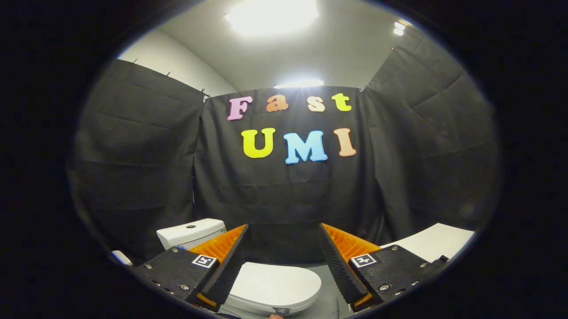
Please tell me whether pixel x=208, y=165 or the small button at x=191, y=227 is farther from the camera.
Answer: Pixel x=208, y=165
How far back from the lens is the black cloth wall at x=284, y=191?
Answer: About 47.6 inches
Pixel x=271, y=158 is how far from the camera?
Answer: About 51.4 inches
From the small button at x=191, y=227, how far is the black cloth wall at x=284, y=191?
Answer: About 32.2 inches
What is the depth value of pixel x=331, y=179?
Answer: About 48.1 inches
What distance is pixel x=272, y=262 from the camera at?
Answer: About 41.4 inches
Find the depth of pixel x=163, y=155.
Answer: About 37.0 inches
What's the camera's distance to pixel x=308, y=222?
Answer: About 44.4 inches
